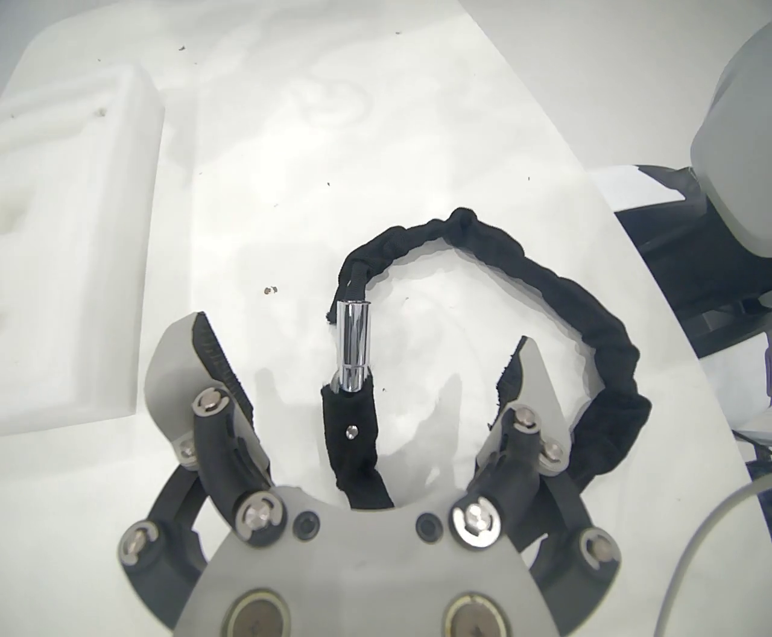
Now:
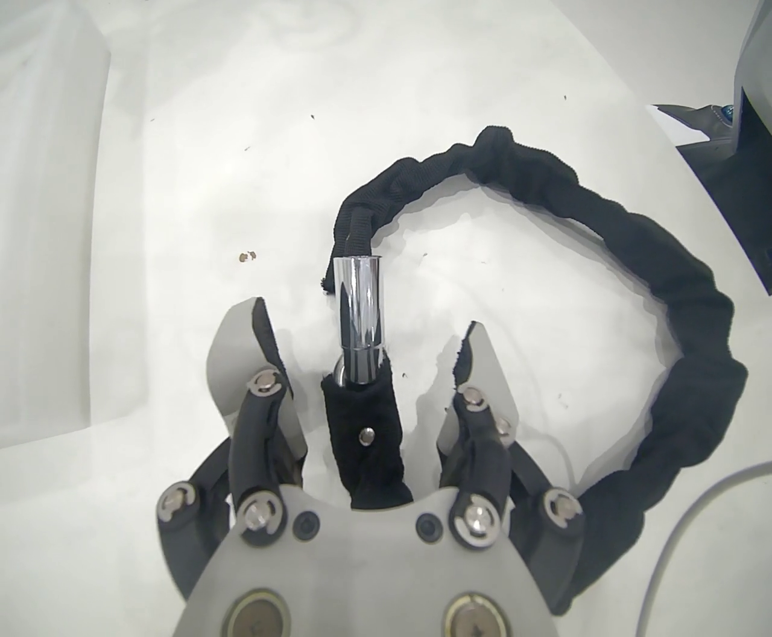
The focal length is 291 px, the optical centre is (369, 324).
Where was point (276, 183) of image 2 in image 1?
[296, 234]
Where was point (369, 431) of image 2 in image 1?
[354, 428]
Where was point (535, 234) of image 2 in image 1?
[493, 287]
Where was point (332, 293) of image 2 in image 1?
[333, 323]
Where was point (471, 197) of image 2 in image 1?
[445, 256]
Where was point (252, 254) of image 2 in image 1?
[274, 289]
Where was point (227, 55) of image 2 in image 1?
[263, 125]
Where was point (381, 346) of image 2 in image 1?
[366, 366]
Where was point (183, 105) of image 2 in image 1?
[225, 164]
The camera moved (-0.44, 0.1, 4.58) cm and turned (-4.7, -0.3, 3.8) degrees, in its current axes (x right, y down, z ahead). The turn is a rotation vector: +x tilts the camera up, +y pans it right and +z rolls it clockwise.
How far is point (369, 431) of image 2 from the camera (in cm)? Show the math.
Match in image 1: (354, 428)
Lens distortion: small
With the camera's turn undone = (354, 428) rotated by (4.7, 0.3, -3.8) degrees = (362, 402)
Parallax in y = 402 - 431 = -29 px
Pixels from centre = 402 - 324 = 78 px
Depth = (focal length * move down - pixels from centre * move ahead) / parallax = (291 * 0.1 - 78 * 4.58) / (-29) = (29.1 - 357.24) / (-29) = -328.14 / (-29) = 11.3 cm
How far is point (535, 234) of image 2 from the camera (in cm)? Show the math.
Match in image 1: (493, 287)
Lens distortion: small
With the camera's turn undone = (493, 287) rotated by (4.7, 0.3, -3.8) degrees = (493, 254)
Parallax in x = 493 - 535 = -42 px
Pixels from centre = 493 - 369 = 124 px
Depth = (focal length * move right - pixels from centre * move ahead) / parallax = (291 * (-0.44) - 124 * 4.58) / (-42) = (-128.04 - 567.92) / (-42) = -695.96 / (-42) = 16.6 cm
